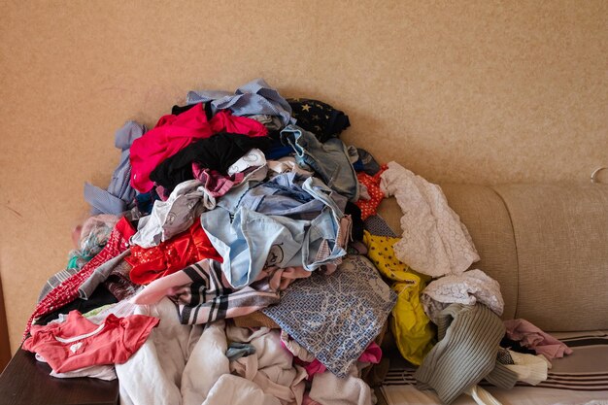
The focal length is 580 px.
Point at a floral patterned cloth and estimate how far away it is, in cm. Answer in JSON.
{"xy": [336, 312], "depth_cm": 135.7}
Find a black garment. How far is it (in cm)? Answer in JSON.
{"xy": [206, 157], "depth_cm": 143.9}
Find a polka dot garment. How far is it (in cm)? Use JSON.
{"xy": [372, 192], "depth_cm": 165.1}
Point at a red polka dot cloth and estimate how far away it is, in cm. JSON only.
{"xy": [84, 274], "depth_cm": 145.2}
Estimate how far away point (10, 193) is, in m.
1.699
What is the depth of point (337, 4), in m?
1.635
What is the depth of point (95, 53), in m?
1.622
